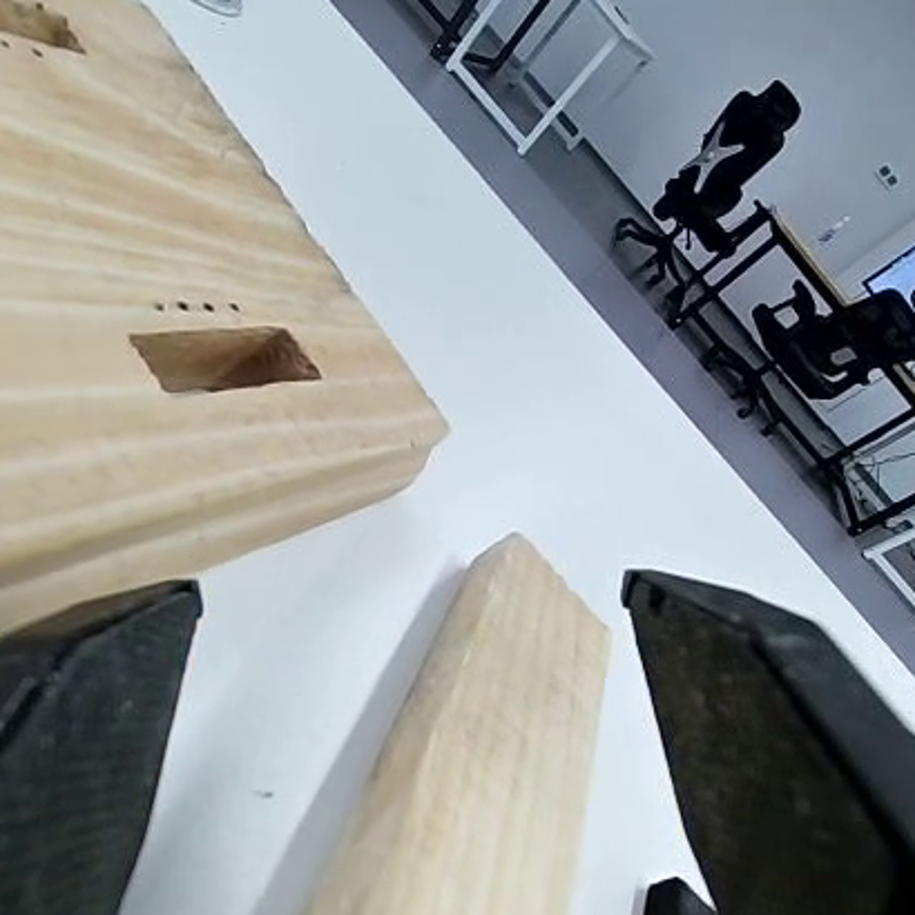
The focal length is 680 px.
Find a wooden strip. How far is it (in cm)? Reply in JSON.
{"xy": [440, 900], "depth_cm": 11.0}
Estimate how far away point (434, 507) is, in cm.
20.9
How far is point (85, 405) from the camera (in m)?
0.106
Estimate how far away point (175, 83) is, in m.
0.188
